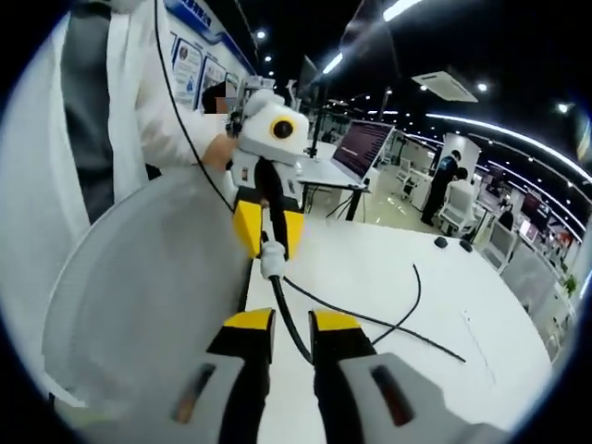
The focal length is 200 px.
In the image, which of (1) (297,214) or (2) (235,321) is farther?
(1) (297,214)

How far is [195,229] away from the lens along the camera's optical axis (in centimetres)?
29.0

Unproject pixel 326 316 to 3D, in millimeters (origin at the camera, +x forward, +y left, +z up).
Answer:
(97, -17, -51)

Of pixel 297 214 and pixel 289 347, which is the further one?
pixel 289 347

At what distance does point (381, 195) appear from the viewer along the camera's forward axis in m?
4.026

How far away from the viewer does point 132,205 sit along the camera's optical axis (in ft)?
0.525

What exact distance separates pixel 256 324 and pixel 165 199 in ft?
0.746

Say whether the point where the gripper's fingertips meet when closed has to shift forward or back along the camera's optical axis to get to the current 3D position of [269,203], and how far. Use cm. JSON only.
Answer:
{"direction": "forward", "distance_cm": 8.9}

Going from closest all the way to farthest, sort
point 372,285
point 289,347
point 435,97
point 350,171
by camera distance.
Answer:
point 289,347, point 372,285, point 350,171, point 435,97

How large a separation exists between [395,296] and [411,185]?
442.5cm

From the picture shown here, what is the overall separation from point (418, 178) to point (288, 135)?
461.7cm

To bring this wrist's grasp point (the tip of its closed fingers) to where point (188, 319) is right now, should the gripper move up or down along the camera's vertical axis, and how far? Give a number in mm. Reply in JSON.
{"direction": "down", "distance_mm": 72}

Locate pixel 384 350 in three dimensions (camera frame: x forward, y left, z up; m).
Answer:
(0.285, -0.168, -0.240)

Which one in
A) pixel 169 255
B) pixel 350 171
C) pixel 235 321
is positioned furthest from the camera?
pixel 350 171

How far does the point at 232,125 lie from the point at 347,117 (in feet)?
9.863

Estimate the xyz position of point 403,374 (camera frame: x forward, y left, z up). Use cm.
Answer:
(4.3, -3.6, -5.0)

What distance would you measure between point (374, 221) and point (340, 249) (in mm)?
2408

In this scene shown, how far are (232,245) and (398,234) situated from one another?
0.648 m

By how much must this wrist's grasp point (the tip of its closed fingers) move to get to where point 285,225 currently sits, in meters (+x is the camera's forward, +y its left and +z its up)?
(0.055, 0.013, 0.060)

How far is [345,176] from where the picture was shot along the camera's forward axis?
0.729 meters

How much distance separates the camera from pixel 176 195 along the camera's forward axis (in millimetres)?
253

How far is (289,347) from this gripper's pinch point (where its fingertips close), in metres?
0.212

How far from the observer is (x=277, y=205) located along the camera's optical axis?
0.644ft

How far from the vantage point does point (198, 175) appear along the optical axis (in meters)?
0.315

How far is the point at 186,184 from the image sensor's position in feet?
0.919

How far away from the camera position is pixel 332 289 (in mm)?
419

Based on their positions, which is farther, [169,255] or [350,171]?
[350,171]
